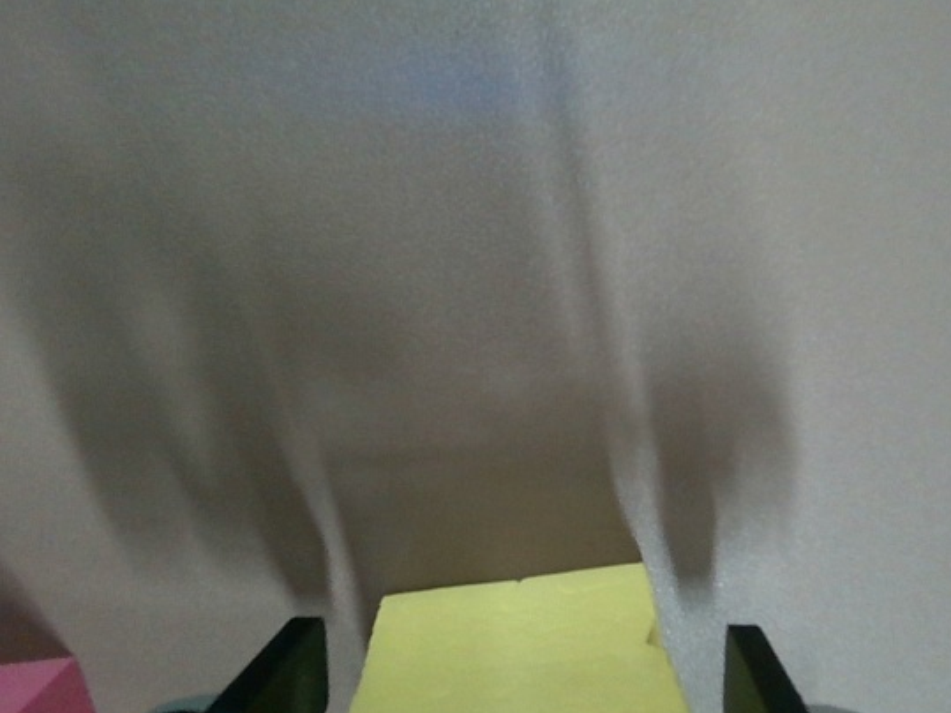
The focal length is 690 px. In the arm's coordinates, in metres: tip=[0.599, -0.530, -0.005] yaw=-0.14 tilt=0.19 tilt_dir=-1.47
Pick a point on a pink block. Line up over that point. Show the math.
Pink block: pixel (44, 697)
Going straight down, the gripper lands at: (527, 654)
Error right in the picture ≈ -0.108 m
Error up in the picture ≈ 0.001 m
Picture right, in the arm's axes = (cos(yaw), sin(yaw)) = (cos(-0.14), sin(-0.14)) = (0.990, -0.140)
Picture up, in the arm's axes = (-sin(yaw), cos(yaw)) = (0.140, 0.990)
Move = error right * picture right + error up * picture up = -0.108 * (0.990, -0.140) + 0.001 * (0.140, 0.990) = (-0.107, 0.016) m
New position = tip + move = (0.599, -0.530) + (-0.107, 0.016) = (0.492, -0.514) m
Length of the move = sqrt((-0.107)^2 + 0.016^2) = 0.108 m
Lined up to begin with (within 0.02 m)? 0.108 >= 0.02, so no
